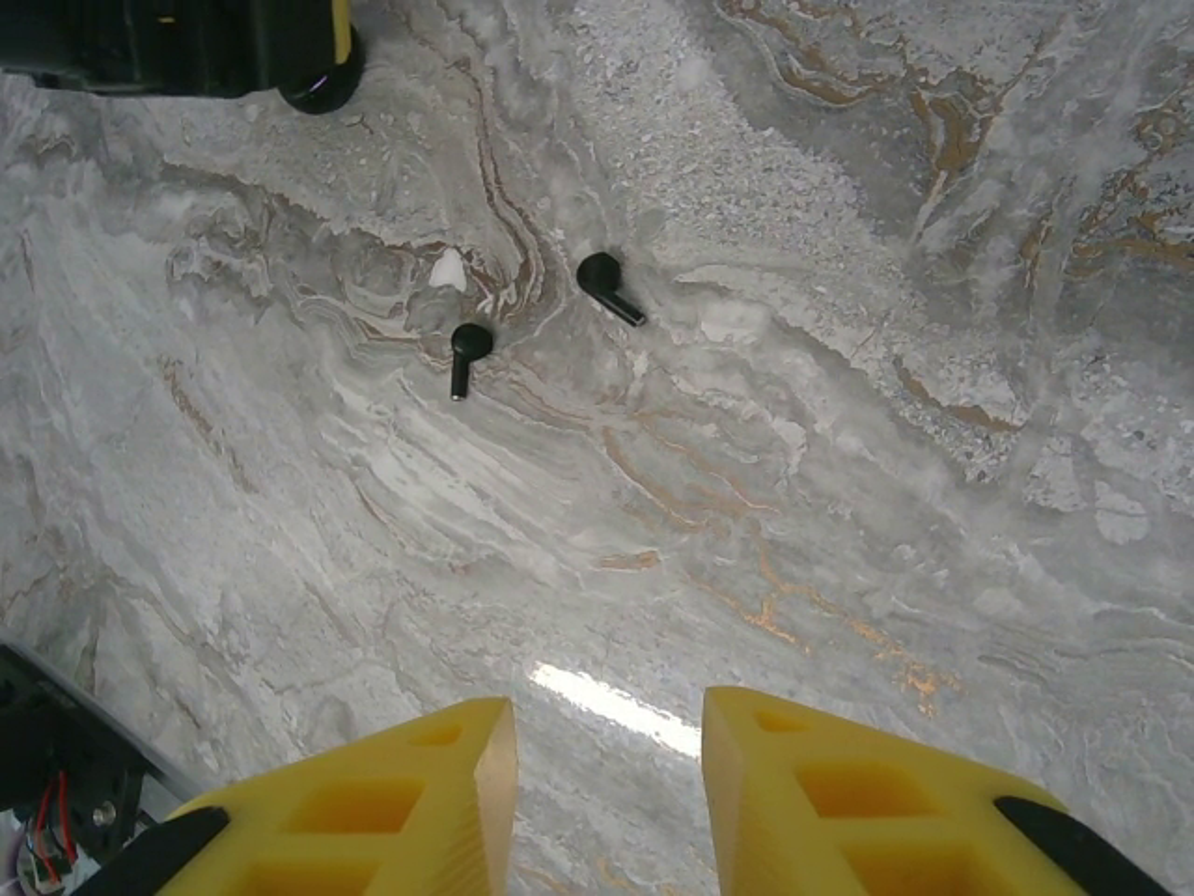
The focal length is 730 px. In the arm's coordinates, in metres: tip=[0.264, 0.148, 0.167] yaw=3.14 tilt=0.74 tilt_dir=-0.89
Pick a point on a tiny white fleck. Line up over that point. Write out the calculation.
Tiny white fleck: at (450, 275)
Spot straight below the gripper: (853, 602)
Gap right in the image: about -0.161 m
Gap up in the image: about 0.131 m
Image right, in the arm's axes = (cos(yaw), sin(yaw)) = (cos(3.14), sin(3.14)) = (-1.000, 0.002)
Image up, in the arm's axes = (-sin(yaw), cos(yaw)) = (-0.002, -1.000)
Move = gap right * image right + gap up * image up = -0.161 * (-1.000, 0.002) + 0.131 * (-0.002, -1.000) = (0.161, -0.131) m
Goal = tip + move = (0.264, 0.148) + (0.161, -0.131) = (0.425, 0.017) m
Distance to move = sqrt(0.161^2 + (-0.131)^2) = 0.208 m
Lined up to begin with (within 0.02 m)? 0.208 >= 0.02, so no
